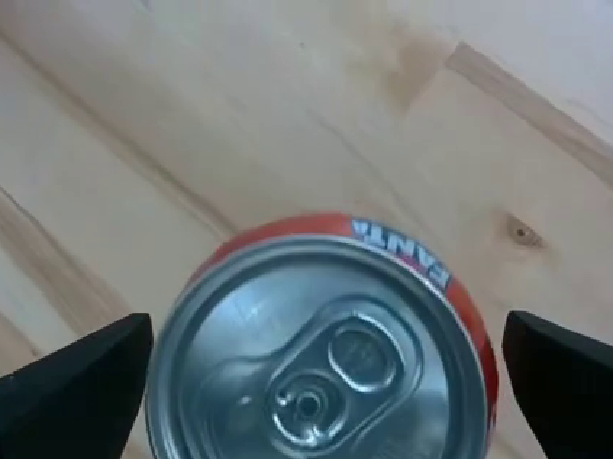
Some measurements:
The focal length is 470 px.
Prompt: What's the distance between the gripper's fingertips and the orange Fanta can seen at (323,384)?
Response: 3.8 cm.

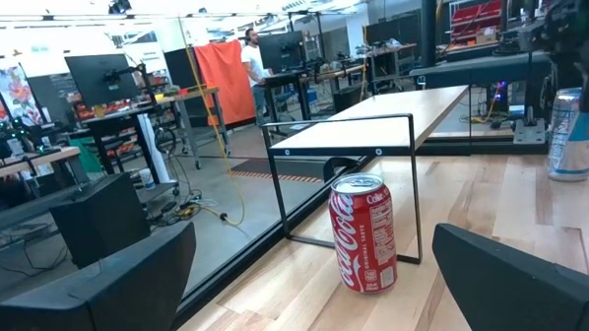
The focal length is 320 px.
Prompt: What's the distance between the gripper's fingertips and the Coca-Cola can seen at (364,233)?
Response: 22.0 cm.

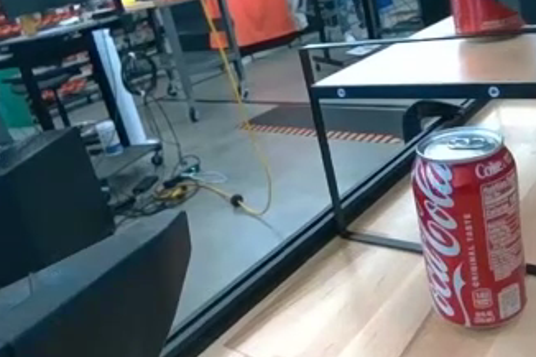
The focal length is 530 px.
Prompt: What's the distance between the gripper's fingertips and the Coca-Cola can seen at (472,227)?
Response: 21.9 cm.

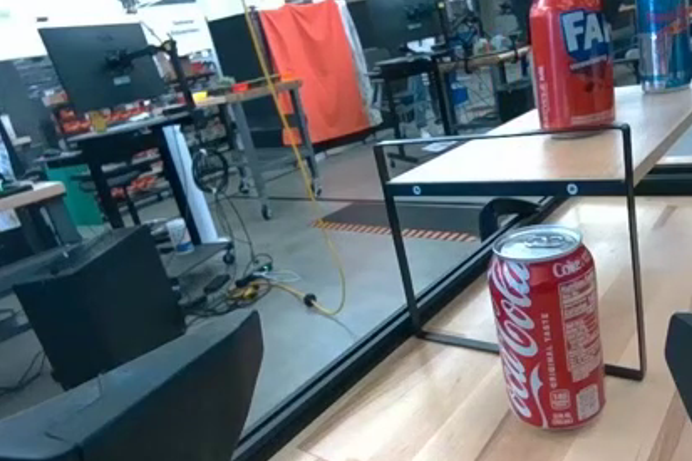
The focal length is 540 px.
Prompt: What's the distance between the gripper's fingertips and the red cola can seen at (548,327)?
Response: 21.9 cm.

